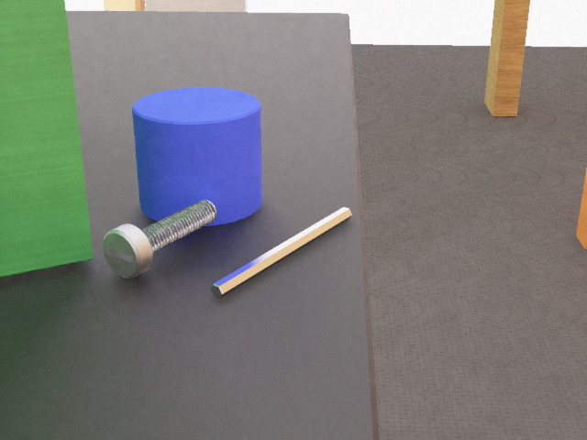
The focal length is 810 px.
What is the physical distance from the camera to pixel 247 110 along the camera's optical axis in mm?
334

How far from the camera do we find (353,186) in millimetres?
381

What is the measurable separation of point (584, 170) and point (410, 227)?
80.2cm

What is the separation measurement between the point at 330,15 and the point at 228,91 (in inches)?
18.06

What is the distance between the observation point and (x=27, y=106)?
0.275 m

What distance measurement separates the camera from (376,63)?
4161 mm

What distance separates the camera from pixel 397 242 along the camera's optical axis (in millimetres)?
2233

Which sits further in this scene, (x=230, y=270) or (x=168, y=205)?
(x=168, y=205)

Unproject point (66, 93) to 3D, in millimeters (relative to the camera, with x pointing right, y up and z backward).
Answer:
(-78, 43, -279)

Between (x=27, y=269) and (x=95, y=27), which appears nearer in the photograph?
(x=27, y=269)

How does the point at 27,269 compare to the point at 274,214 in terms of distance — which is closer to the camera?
the point at 27,269

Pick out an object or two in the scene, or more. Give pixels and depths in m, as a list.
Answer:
- bolt [139,245]: 0.289 m
- cylinder [199,152]: 0.324 m

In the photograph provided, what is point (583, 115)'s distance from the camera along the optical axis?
332.6 cm

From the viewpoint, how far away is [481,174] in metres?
2.710

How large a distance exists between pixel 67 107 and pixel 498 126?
3.056 meters

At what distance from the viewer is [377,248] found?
2.196 meters

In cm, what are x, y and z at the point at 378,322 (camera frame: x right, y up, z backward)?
(19.3, -23.2, -185.0)

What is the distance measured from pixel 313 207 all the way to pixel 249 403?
142 millimetres
